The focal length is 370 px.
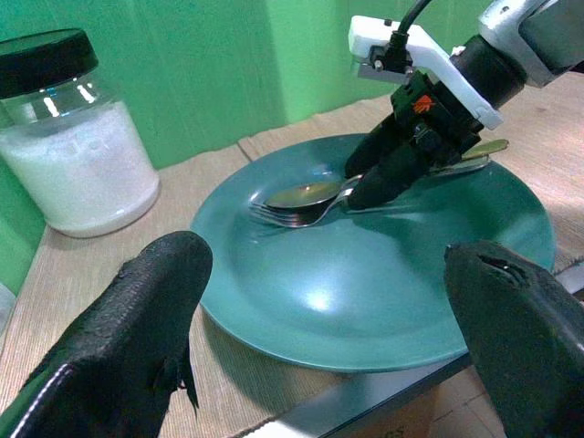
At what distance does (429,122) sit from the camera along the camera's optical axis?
9.45 inches

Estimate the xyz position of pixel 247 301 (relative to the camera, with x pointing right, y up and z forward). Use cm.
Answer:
(-2.8, -4.8, 21.8)

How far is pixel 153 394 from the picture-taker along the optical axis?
70 mm

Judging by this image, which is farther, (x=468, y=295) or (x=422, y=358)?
(x=422, y=358)

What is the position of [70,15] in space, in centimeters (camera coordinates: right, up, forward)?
(-19.7, 17.9, 32.4)

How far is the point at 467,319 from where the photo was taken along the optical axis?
88 mm

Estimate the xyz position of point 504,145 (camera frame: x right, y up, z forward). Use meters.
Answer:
(0.151, 0.054, 0.268)

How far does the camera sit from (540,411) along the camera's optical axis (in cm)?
6.5

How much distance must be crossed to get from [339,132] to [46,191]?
29.4 cm

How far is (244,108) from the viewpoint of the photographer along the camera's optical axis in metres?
0.429

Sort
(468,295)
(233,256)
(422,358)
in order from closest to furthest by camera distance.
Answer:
(468,295) → (422,358) → (233,256)

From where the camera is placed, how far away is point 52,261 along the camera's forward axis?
31.0cm

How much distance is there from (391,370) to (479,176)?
17.1cm

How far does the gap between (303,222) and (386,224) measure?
0.062 m

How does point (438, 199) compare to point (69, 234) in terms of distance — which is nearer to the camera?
point (438, 199)

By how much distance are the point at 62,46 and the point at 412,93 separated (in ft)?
0.823

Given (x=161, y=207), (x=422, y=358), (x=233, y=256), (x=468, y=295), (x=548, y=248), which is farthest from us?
(x=161, y=207)

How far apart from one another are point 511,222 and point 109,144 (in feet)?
1.017

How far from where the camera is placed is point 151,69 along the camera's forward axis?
37.0 cm

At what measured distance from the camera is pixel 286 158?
32.8cm

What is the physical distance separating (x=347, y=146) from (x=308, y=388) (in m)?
0.212

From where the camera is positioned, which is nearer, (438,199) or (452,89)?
(452,89)

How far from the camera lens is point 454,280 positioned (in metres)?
0.095
